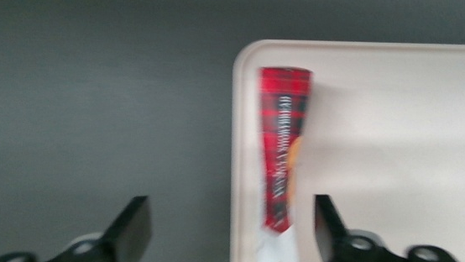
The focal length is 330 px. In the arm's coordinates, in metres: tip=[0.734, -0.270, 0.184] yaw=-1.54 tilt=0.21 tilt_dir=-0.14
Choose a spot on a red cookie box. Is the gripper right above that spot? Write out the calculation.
Red cookie box: pixel (281, 144)
Where the gripper would land: (234, 156)
Offset right in the picture: about 0.036 m
Offset up in the picture: about 0.021 m
Picture right, in the arm's axes = (cos(yaw), sin(yaw)) = (cos(-1.54), sin(-1.54)) = (0.031, -1.000)
Picture up, in the arm's axes = (-sin(yaw), cos(yaw)) = (1.000, 0.031)
Move = offset right * picture right + offset up * picture up = 0.036 * (0.031, -1.000) + 0.021 * (1.000, 0.031) = (0.022, -0.035) m
Target = tip + move = (0.734, -0.270) + (0.022, -0.035) = (0.756, -0.305) m
Distance to move = sqrt(0.022^2 + (-0.035)^2) = 0.041 m
Lined up (within 0.02 m)? 0.041 >= 0.02, so no
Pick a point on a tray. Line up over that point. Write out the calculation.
Tray: pixel (420, 144)
Where the gripper would land: (234, 156)
Offset right in the picture: about 0.194 m
Offset up in the picture: about 0.008 m
Picture right, in the arm's axes = (cos(yaw), sin(yaw)) = (cos(-1.54), sin(-1.54)) = (0.031, -1.000)
Picture up, in the arm's axes = (-sin(yaw), cos(yaw)) = (1.000, 0.031)
Move = offset right * picture right + offset up * picture up = 0.194 * (0.031, -1.000) + 0.008 * (1.000, 0.031) = (0.014, -0.194) m
Target = tip + move = (0.734, -0.270) + (0.014, -0.194) = (0.748, -0.464) m
Distance to move = sqrt(0.014^2 + (-0.194)^2) = 0.195 m
Lined up already (within 0.02 m)? 0.195 >= 0.02, so no
